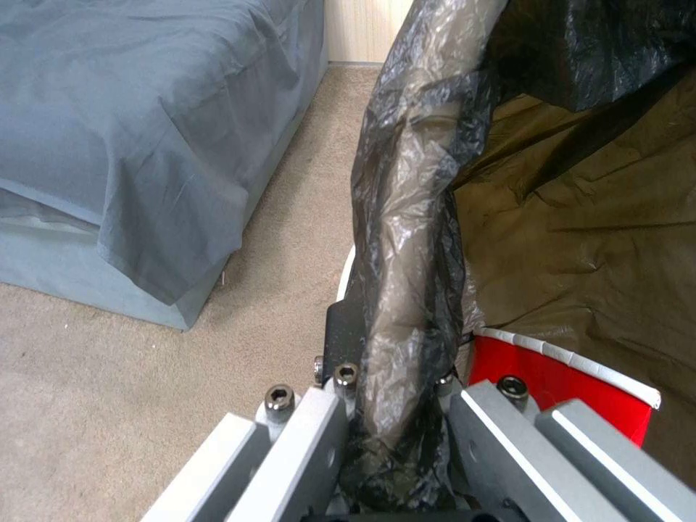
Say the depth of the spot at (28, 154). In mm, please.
387 mm
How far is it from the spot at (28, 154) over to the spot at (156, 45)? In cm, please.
18.8 cm
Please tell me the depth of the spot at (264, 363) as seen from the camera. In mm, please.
550 mm
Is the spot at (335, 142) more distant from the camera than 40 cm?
Yes
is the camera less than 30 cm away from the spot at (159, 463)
No
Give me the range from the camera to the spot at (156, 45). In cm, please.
48.1 cm
